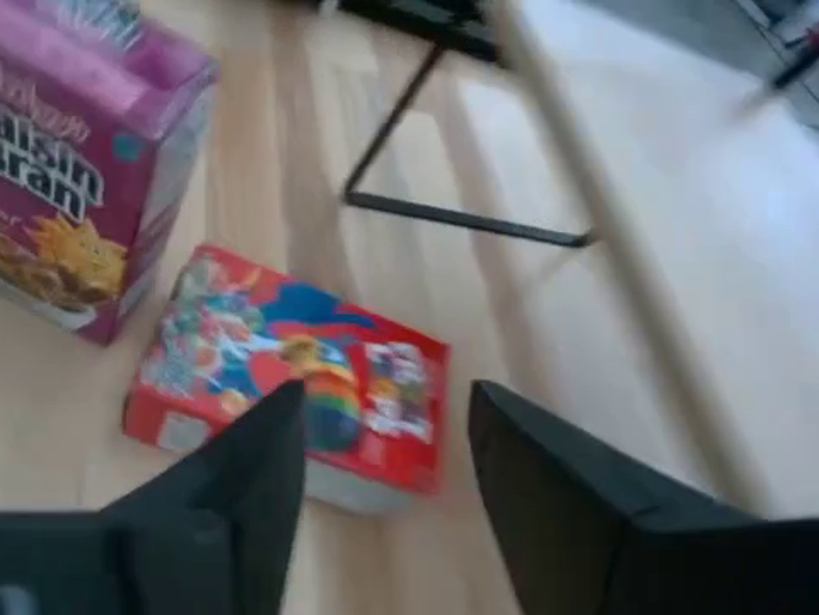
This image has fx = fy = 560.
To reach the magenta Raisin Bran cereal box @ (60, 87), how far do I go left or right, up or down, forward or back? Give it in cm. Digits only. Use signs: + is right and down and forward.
[-7.9, -5.9, 5.1]
